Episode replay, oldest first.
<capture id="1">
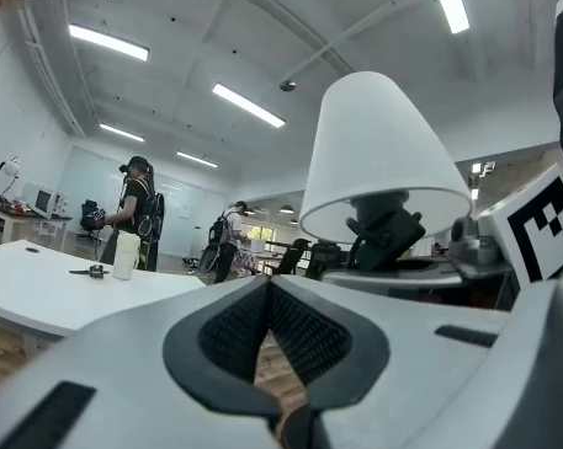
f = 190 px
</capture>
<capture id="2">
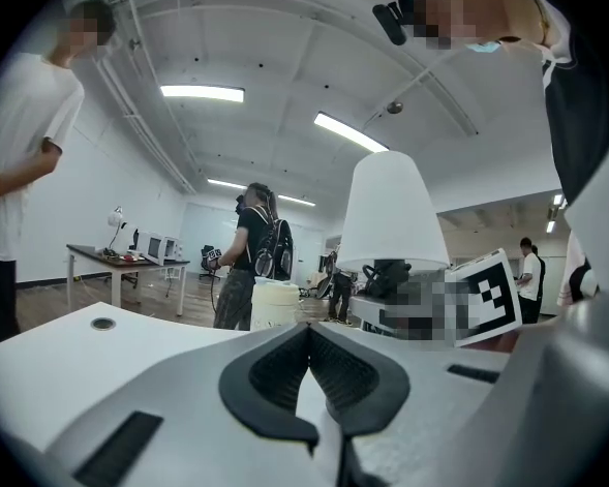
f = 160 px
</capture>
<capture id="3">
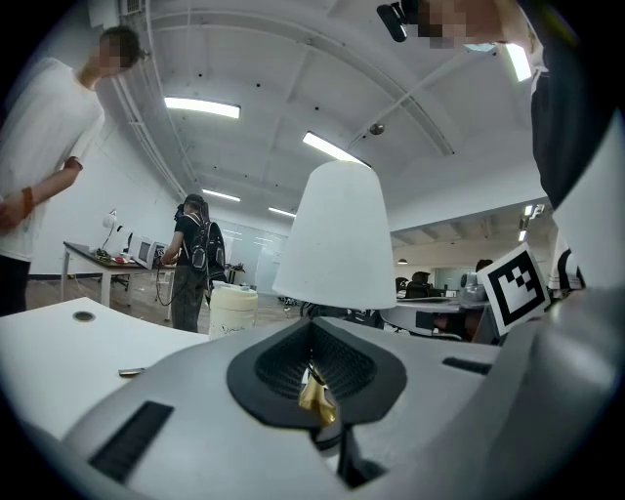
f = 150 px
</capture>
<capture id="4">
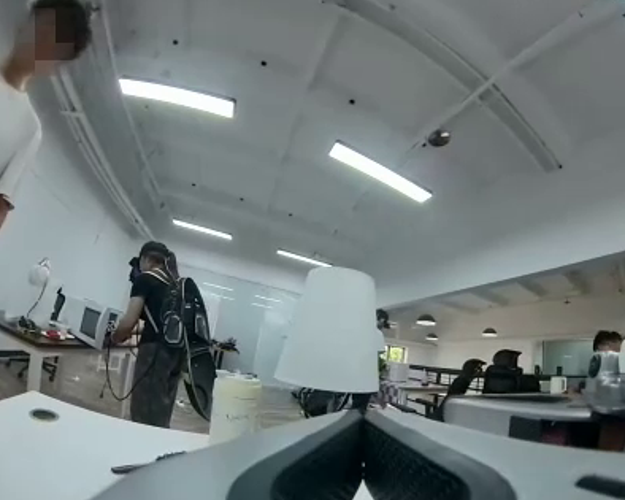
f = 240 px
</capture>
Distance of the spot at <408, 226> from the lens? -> about 4.42 m
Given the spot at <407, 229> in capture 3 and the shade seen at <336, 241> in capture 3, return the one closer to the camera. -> the shade seen at <336, 241> in capture 3
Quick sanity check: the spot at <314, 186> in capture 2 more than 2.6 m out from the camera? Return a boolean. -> true
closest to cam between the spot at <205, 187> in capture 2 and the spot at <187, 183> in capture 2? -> the spot at <187, 183> in capture 2
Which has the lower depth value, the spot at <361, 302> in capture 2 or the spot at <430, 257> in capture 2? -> the spot at <430, 257> in capture 2
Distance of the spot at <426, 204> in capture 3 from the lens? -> about 2.37 m
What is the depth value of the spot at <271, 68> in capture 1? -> about 2.22 m
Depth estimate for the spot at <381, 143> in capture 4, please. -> about 2.92 m
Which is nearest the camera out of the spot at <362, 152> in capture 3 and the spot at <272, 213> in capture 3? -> the spot at <362, 152> in capture 3
